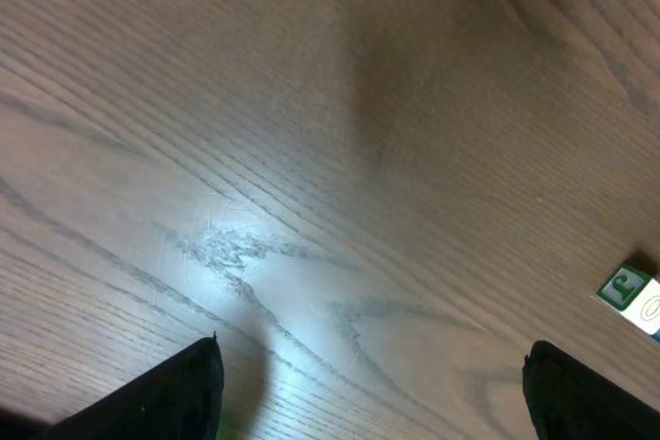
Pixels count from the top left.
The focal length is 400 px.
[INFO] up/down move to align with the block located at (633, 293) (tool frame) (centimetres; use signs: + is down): 8.6
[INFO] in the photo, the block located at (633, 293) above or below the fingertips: above
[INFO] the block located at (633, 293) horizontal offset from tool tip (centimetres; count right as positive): 17.2
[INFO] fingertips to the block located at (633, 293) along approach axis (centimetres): 14.2
